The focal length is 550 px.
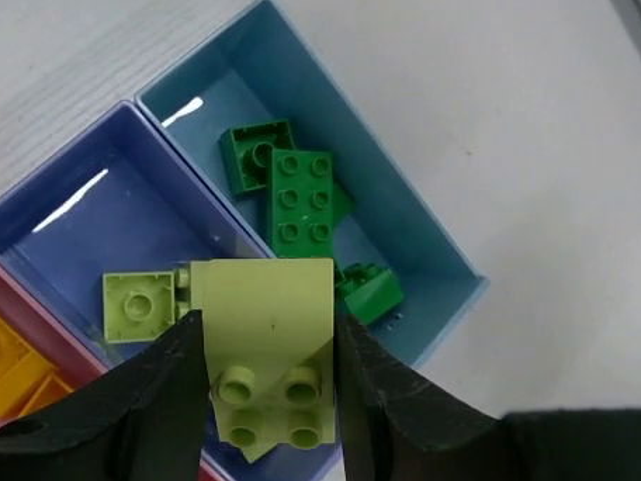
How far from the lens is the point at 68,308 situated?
22.8 centimetres

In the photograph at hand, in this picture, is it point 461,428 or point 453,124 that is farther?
point 453,124

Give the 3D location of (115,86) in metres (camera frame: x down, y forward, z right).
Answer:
(-0.077, 0.272, -0.102)

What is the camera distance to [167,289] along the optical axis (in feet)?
0.825

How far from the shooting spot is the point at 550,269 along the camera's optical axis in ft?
1.268

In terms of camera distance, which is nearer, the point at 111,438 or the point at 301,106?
the point at 111,438

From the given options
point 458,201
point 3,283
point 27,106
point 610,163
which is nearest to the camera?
point 3,283

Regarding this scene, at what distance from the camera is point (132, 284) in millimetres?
248

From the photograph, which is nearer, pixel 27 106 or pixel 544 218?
pixel 27 106

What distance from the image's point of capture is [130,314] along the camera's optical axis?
0.244 m

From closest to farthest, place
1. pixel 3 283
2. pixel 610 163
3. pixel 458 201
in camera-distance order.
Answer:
pixel 3 283 → pixel 458 201 → pixel 610 163

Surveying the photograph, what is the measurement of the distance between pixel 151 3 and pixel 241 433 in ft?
0.754

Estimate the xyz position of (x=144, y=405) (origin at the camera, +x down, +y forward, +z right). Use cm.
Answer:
(2.5, 8.2, -2.7)

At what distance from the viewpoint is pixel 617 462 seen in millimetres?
32

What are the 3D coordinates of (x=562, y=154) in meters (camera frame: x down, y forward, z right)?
(-0.060, 0.395, 0.169)

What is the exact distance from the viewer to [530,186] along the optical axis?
382 mm

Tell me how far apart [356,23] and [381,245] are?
132 millimetres

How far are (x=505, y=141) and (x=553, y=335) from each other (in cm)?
13.8

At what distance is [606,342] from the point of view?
40.7 centimetres

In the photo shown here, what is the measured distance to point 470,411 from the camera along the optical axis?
0.082 meters

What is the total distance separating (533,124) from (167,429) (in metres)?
0.356

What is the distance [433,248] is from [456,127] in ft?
0.369

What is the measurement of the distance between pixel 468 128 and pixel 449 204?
52mm
